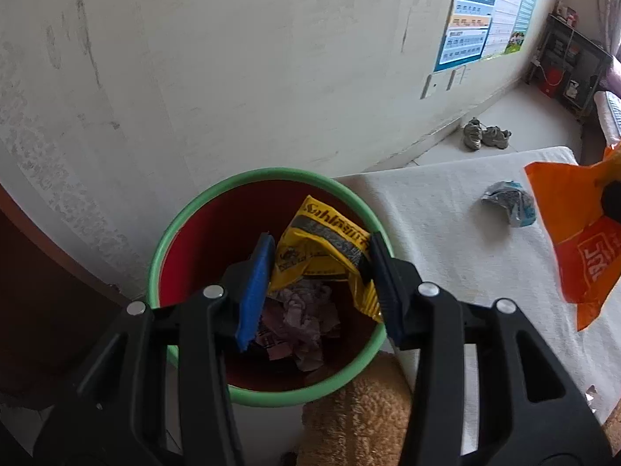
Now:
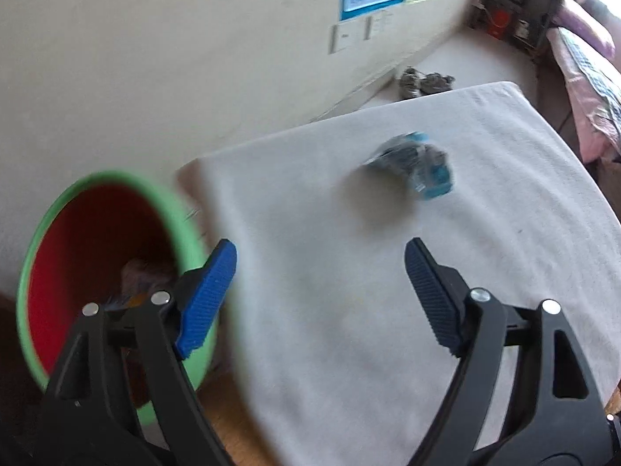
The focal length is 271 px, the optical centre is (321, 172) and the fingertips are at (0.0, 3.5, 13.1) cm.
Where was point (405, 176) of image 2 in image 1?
[507, 210]
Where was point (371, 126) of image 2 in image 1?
[480, 172]
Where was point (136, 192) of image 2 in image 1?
[324, 188]
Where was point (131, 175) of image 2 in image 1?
[317, 175]
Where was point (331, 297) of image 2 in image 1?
[467, 284]
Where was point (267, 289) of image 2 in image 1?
[428, 275]
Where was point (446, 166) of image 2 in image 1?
[532, 207]
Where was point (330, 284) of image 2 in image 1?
[465, 276]
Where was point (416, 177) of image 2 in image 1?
[515, 212]
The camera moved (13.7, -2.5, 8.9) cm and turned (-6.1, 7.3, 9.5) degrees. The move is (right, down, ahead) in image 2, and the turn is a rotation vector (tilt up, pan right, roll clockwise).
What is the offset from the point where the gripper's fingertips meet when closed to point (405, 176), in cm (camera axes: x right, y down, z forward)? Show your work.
In image 1: (507, 210)
Lens distortion: too large to triangulate
Estimated depth ≈ 24.1 cm
Right of the camera ≈ 7.7 cm
Down from the camera ≈ 0.4 cm
From the fingertips = (right, down, depth) - fingertips = (7.7, 0.4, 24.1) - (0.0, 3.5, 13.1) = (7.7, -3.1, 11.0) cm
Between the fingers? no
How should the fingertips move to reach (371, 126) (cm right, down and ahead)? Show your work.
In image 1: (480, 172)
Lens distortion: too large to triangulate
Estimated depth ≈ 30.7 cm
Right of the camera ≈ 5.8 cm
Down from the camera ≈ -5.4 cm
From the fingertips = (right, down, depth) - fingertips = (5.8, -5.4, 30.7) - (0.0, 3.5, 13.1) = (5.8, -8.9, 17.6) cm
Between the fingers? no
